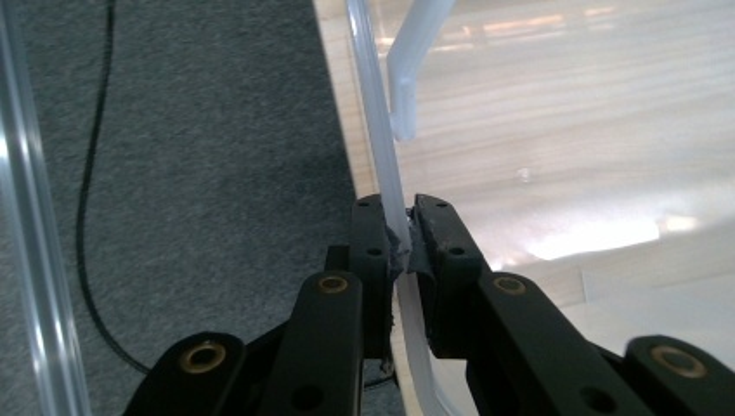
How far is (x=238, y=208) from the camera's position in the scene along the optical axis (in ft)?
2.579

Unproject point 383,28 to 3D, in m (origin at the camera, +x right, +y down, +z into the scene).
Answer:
(0.008, -0.087, 0.180)

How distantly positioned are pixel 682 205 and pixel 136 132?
87.9 centimetres

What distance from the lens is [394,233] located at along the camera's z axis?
9.6 centimetres

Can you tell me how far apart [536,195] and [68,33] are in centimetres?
97.4

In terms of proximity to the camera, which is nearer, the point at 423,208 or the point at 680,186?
the point at 423,208

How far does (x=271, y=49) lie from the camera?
2.601 feet

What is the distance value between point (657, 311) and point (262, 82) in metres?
0.773

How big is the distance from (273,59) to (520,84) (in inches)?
28.09

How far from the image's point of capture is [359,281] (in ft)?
0.245

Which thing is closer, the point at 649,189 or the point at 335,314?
the point at 335,314

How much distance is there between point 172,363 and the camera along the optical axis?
56 mm

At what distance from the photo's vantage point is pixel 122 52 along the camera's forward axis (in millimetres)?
772

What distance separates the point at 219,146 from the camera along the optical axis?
783 millimetres

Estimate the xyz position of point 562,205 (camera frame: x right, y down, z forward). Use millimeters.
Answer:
(97, -1, 187)

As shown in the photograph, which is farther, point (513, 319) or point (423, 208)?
point (423, 208)

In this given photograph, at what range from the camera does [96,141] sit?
0.770 metres
